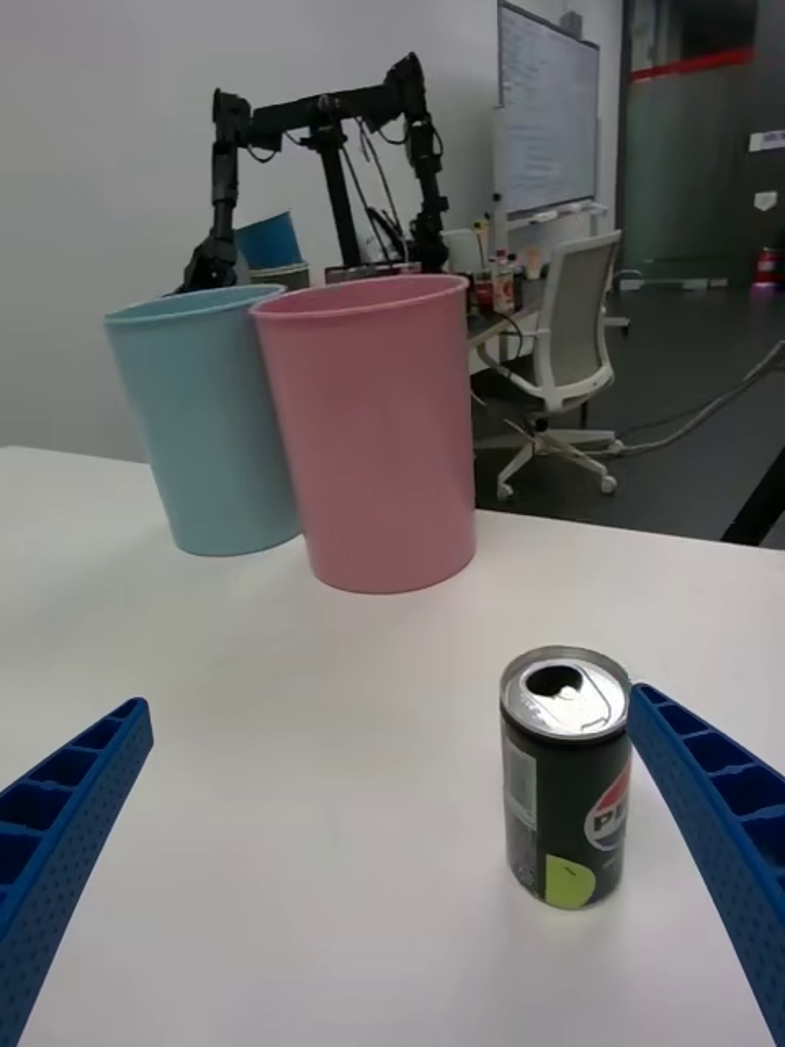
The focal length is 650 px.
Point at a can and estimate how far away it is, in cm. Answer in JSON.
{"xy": [566, 774], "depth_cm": 23.6}
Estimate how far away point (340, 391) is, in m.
0.44
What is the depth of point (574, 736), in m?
0.23
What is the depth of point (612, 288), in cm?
662.8
